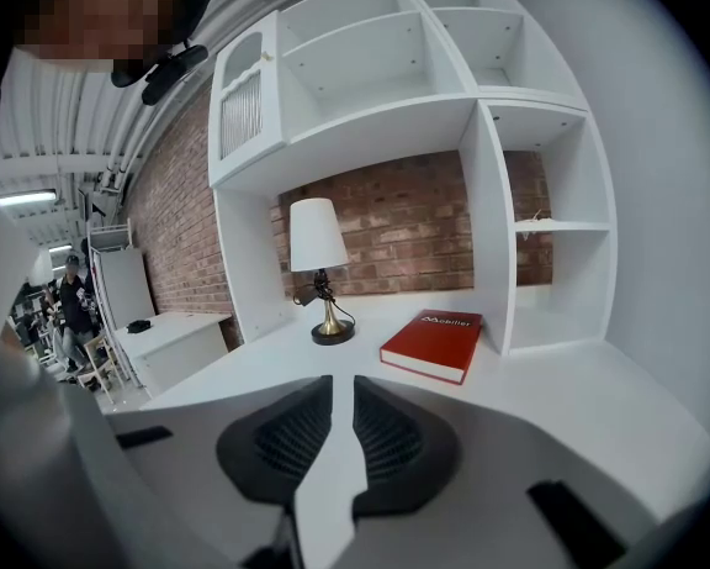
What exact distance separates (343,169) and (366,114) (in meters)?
0.27

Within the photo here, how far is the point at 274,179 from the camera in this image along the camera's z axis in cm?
52.8

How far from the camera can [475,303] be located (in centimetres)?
52.3

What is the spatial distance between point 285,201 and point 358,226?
13.76 inches

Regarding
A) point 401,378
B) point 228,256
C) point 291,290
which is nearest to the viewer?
point 401,378

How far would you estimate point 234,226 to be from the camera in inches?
20.68

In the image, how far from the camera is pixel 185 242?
1.07 metres

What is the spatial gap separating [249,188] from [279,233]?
263mm

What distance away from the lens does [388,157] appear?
50.9 cm

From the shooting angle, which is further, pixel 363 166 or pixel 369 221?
pixel 369 221

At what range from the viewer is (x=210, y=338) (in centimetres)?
88.5

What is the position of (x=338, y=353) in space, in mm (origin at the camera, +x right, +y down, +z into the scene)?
(-41, 174, 453)

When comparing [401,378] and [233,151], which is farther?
[233,151]

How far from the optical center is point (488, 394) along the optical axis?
247mm

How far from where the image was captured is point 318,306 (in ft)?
2.29

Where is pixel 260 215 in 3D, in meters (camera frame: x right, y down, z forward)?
(-0.360, -0.267, 0.642)

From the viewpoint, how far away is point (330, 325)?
532mm

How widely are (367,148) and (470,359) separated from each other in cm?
55.8

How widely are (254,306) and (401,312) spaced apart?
1.646ft

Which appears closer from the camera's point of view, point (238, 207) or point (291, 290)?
point (238, 207)

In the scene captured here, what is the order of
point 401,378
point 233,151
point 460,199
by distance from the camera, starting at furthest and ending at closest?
point 460,199
point 233,151
point 401,378

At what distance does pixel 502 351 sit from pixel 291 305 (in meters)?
0.71

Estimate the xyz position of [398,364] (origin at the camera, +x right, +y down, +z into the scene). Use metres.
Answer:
(0.091, 0.165, 0.365)
